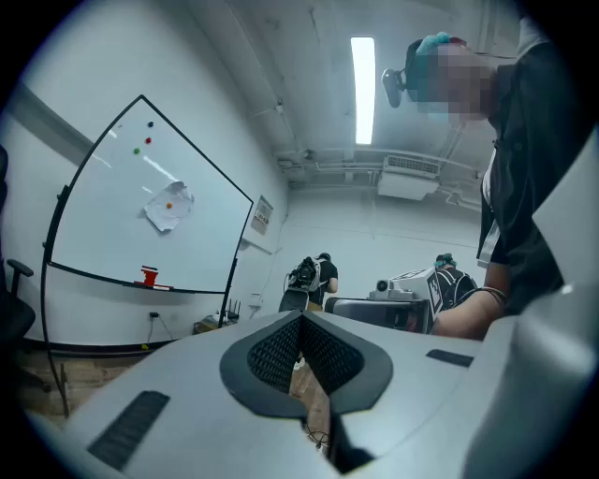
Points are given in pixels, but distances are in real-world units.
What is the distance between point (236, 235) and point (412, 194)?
2.997 metres

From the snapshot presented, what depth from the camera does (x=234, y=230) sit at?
3.880 ft

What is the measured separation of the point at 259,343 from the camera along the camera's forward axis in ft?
0.199

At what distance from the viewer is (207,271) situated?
94.7cm

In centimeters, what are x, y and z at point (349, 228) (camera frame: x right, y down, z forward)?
(95.0, -22.4, 258.2)

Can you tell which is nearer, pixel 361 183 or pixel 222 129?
pixel 222 129

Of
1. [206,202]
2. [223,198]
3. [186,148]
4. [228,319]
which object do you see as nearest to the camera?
[186,148]

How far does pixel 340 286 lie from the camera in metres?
2.285

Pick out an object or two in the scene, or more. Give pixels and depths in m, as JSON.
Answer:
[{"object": "crumpled paper", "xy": [169, 209], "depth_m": 0.644}]

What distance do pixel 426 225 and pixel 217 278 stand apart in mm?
3396

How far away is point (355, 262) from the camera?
2.355m

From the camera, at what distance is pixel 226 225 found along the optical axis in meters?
1.096

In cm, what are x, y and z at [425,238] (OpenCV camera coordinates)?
(237.2, -4.6, 214.4)

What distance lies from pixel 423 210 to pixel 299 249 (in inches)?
104.42

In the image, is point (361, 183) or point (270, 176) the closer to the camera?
point (270, 176)

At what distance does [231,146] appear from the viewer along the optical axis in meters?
1.466

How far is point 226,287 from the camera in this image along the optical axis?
3.750 ft

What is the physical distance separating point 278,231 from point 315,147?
1723mm
